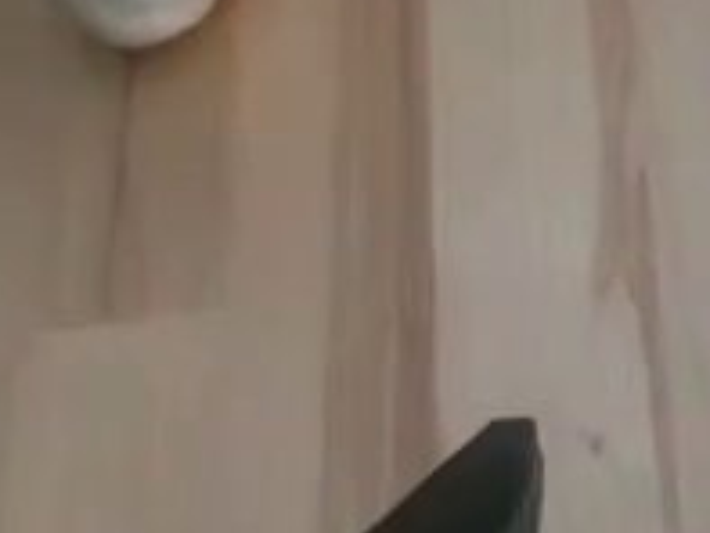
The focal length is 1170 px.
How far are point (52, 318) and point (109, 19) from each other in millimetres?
67

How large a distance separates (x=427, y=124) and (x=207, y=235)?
0.180 feet

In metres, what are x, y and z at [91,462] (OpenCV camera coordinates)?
(-0.053, 0.041, 0.258)

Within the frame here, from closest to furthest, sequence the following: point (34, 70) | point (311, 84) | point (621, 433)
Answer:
point (621, 433), point (311, 84), point (34, 70)

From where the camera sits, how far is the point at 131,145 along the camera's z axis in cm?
28.6

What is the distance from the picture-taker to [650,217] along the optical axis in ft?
0.803

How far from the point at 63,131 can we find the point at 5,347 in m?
0.054

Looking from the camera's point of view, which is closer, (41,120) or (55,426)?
(55,426)

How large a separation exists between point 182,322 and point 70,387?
27mm

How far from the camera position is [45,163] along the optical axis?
29.0 centimetres

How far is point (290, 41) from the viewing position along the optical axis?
28.6 centimetres

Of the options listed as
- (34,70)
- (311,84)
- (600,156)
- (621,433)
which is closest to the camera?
(621,433)

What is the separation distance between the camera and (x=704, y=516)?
0.719 ft

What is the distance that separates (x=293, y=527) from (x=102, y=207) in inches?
3.52

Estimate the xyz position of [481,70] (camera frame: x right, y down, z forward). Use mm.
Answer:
(29, -45, 269)

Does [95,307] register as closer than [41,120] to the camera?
Yes

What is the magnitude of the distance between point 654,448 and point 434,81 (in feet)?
0.325

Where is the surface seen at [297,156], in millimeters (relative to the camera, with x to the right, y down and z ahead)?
(-12, -25, 273)

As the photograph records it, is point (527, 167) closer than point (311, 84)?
Yes

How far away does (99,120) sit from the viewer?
0.291 meters

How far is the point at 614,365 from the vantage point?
23.5cm

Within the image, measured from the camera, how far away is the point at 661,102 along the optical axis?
254 millimetres

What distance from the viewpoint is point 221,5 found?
0.966 ft
